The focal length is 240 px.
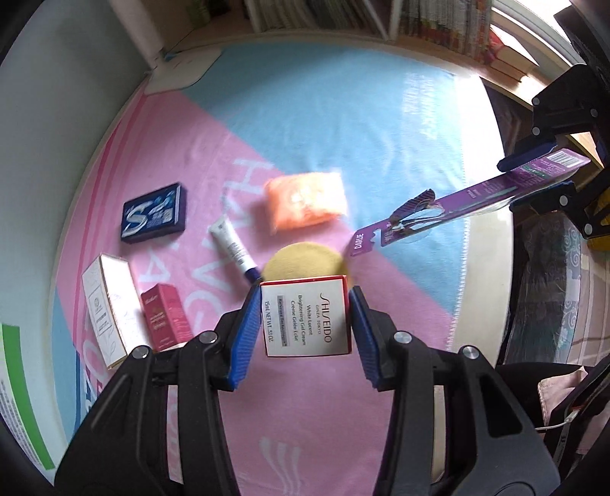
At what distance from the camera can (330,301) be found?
0.10m

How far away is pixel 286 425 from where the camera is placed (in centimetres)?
15.9

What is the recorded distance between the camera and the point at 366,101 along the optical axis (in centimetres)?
23.6

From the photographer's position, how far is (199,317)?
19.3 centimetres

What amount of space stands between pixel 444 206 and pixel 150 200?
26.9 cm

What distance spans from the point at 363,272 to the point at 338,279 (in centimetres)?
8.8

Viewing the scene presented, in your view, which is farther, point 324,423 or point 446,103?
point 446,103

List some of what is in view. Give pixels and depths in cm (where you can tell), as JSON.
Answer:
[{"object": "small white cream box", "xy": [306, 317], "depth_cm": 10.3}, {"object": "dark blue gum pack", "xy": [154, 213], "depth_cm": 20.3}, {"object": "orange soft packet", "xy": [305, 206], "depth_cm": 19.0}, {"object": "white tube", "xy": [232, 243], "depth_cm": 19.9}, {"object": "red carton", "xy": [165, 320], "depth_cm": 16.5}, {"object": "tall white carton", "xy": [108, 308]}]

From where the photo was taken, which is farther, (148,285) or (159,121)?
(159,121)

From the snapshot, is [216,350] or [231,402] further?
[231,402]

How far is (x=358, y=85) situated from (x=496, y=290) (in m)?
0.28

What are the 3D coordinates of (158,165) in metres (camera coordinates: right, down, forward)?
(-0.190, -0.095, 0.248)

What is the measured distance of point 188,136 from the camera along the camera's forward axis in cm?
25.4

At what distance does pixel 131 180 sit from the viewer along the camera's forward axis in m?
0.25

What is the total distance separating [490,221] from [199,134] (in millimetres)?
346

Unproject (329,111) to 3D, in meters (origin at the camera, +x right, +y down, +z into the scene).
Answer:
(0.026, -0.144, 0.236)

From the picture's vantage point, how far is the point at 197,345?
0.227ft

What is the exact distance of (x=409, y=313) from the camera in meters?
0.17
